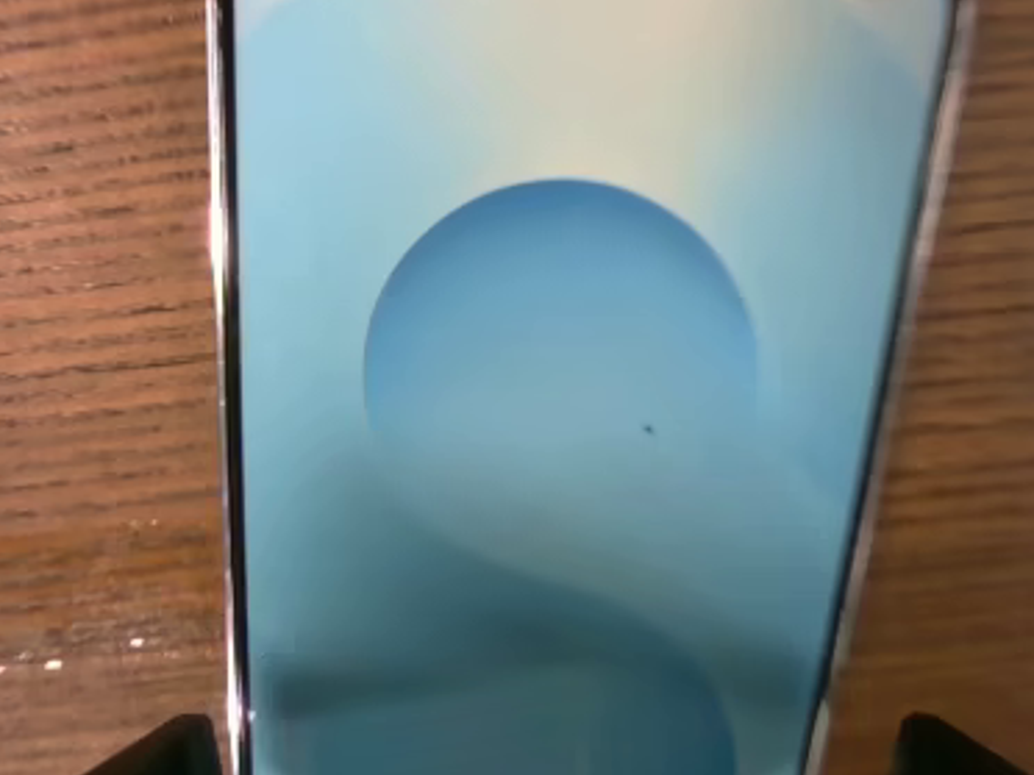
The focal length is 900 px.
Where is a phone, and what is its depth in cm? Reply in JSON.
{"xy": [582, 148], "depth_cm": 9.0}
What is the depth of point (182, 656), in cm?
11.1
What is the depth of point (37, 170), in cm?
9.3
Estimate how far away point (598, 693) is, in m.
0.108
